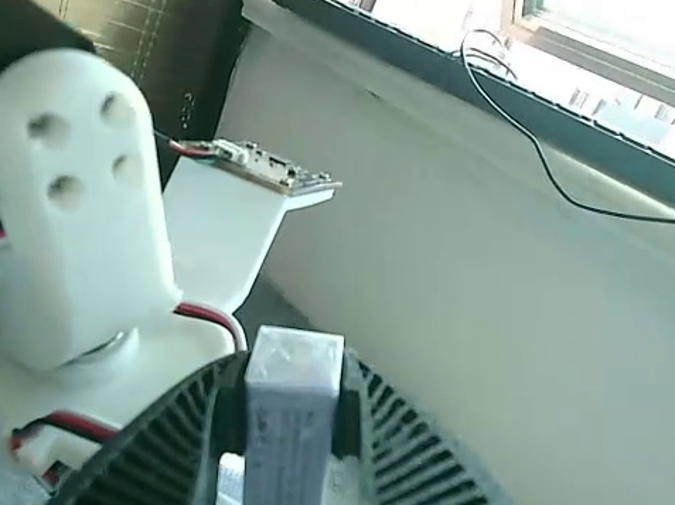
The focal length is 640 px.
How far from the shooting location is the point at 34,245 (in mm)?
105

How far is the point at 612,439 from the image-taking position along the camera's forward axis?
0.451 m

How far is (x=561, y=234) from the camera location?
0.463m

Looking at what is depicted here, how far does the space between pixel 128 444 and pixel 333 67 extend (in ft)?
1.762

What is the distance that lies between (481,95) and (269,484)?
40.2cm

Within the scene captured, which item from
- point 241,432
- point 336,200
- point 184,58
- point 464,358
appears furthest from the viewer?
point 184,58

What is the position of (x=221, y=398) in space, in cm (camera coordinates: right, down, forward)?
(-2.0, 2.6, 11.2)

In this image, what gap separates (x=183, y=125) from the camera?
751 millimetres

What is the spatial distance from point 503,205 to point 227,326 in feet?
1.218

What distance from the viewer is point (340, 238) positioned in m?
0.622

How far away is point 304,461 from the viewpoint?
0.395 ft

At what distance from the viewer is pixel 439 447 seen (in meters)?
0.099

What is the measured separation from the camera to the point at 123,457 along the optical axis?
0.093 metres

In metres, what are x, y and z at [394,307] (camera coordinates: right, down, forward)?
(0.051, 0.050, 0.579)

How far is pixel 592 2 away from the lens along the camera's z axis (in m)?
0.869

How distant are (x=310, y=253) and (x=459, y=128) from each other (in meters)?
0.221

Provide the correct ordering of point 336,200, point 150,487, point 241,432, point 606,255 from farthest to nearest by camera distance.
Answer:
point 336,200
point 606,255
point 241,432
point 150,487

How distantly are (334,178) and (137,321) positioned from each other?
50.0 centimetres

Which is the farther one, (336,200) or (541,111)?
(336,200)

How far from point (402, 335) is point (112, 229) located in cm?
48.1

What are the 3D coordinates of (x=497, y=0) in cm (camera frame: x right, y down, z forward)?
(22.7, -35.8, 91.2)

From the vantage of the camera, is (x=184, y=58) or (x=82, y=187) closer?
(x=82, y=187)

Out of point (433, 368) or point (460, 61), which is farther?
point (433, 368)
